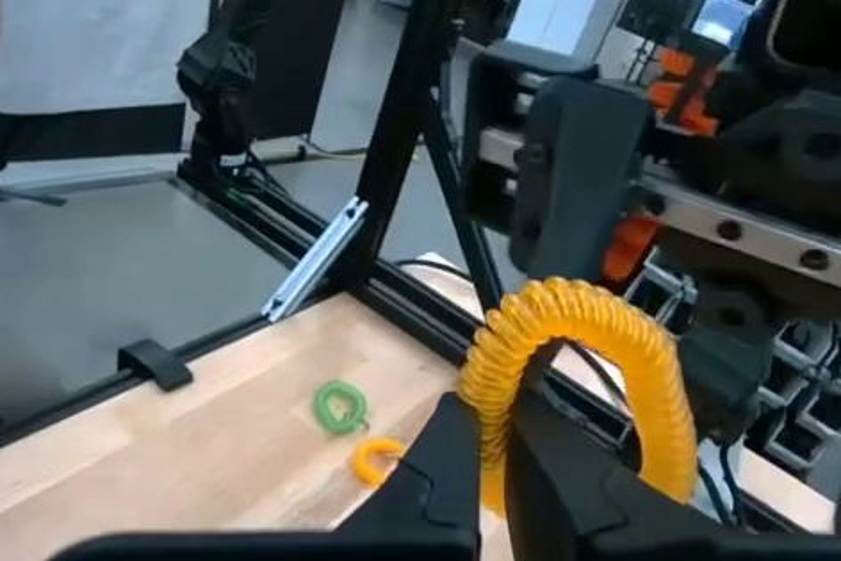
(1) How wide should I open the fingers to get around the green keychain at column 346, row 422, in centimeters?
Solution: 4.4 cm
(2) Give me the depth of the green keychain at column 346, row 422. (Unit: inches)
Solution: 18.9 in
